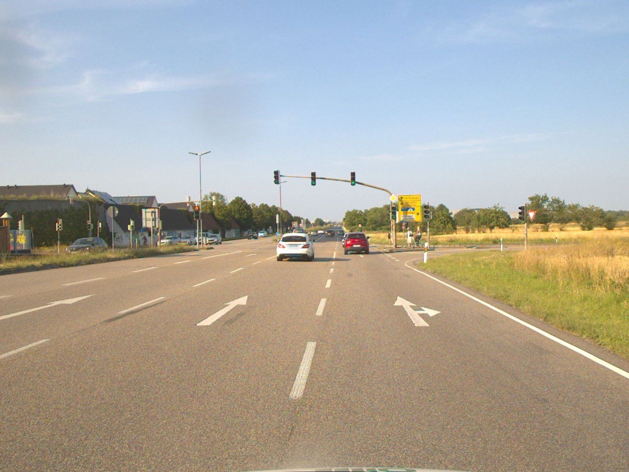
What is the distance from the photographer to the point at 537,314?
1159 centimetres

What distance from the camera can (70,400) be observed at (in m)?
5.89

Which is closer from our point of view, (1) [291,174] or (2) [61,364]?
(2) [61,364]

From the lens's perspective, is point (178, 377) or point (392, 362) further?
point (392, 362)

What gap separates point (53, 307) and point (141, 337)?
4.59 meters

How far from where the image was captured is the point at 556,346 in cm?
830

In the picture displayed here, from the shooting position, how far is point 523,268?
21543 mm

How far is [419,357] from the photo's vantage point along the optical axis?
25.3 feet

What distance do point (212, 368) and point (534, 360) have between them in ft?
12.4

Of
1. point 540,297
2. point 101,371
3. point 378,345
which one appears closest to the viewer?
point 101,371

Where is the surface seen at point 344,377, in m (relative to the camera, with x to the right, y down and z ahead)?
(0.31, 1.41, 6.64)

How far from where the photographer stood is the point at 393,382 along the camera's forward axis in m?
6.43

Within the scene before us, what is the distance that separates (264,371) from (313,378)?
2.14 ft

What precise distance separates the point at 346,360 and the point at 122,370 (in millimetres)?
2558

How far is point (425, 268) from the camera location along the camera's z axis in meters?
25.9

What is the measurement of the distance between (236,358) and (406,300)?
270 inches

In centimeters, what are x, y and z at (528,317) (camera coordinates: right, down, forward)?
(378, 137, 1111)

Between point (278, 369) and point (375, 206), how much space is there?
49161mm

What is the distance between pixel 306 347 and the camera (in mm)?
8278

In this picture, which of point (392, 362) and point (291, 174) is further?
point (291, 174)

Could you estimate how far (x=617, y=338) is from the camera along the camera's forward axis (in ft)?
28.2

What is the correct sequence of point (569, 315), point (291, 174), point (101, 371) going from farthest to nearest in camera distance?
point (291, 174) → point (569, 315) → point (101, 371)

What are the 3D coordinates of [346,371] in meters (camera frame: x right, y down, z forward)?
(0.35, 1.42, 6.96)
